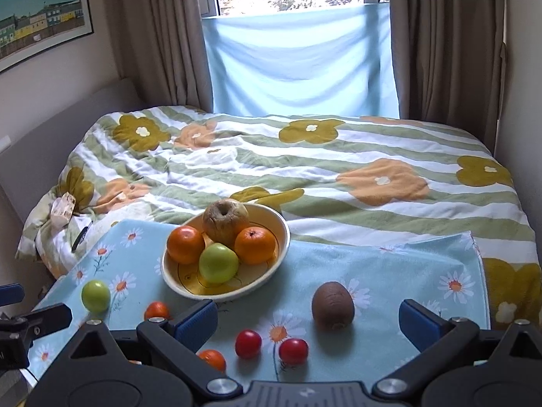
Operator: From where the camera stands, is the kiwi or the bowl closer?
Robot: The kiwi
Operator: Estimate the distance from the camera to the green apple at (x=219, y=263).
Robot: 36.5 cm
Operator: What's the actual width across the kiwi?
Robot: 4.9 cm
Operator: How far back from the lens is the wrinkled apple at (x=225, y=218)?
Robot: 40.9 cm
